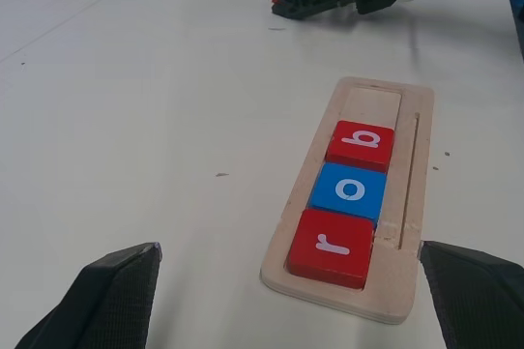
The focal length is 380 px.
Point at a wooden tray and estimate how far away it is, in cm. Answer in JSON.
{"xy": [414, 277], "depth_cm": 16.2}
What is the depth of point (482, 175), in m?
0.21
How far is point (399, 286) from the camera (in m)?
0.16
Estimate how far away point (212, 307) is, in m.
0.16
